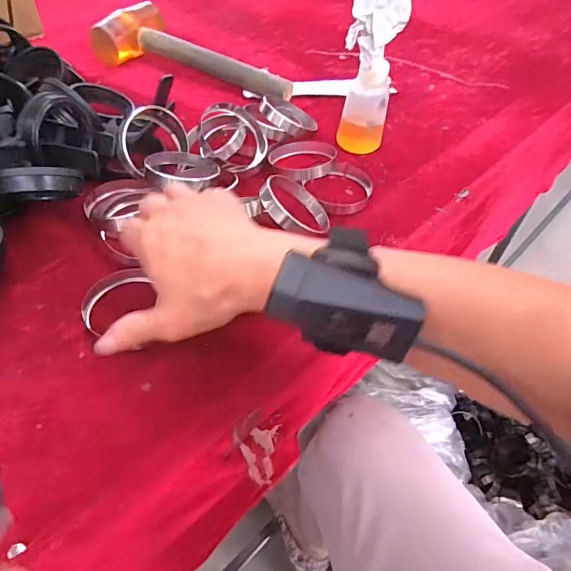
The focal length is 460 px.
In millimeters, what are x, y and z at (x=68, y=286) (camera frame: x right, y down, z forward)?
(-179, 1, 370)

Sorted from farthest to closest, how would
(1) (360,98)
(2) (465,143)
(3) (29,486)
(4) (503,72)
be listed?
(4) (503,72), (2) (465,143), (1) (360,98), (3) (29,486)

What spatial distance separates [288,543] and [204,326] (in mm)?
599

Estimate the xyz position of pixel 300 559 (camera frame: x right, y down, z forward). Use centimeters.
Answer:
(2.4, 43.5, 72.2)

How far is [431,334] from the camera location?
23.7cm

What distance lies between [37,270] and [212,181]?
17.3 centimetres

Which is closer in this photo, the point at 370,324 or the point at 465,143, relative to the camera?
the point at 370,324

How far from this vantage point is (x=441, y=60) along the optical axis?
735mm

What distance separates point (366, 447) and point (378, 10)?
1.320 ft

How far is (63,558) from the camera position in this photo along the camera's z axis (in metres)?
0.242

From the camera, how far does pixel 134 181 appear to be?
17.55 inches

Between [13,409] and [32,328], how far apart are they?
66mm

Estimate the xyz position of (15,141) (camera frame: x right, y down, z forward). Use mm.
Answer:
(-221, -118, 368)

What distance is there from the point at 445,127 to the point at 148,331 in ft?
1.603

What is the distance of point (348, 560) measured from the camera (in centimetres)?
38.0

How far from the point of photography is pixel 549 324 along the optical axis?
211 mm

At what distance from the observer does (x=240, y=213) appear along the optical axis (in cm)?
29.7

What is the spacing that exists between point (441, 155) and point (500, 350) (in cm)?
39.6

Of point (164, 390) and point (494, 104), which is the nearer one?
point (164, 390)

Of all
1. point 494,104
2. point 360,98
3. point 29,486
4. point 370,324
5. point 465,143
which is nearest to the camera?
point 370,324

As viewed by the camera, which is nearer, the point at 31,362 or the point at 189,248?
the point at 189,248

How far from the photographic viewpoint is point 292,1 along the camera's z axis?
0.890 m

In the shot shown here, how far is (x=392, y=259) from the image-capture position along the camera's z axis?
252mm
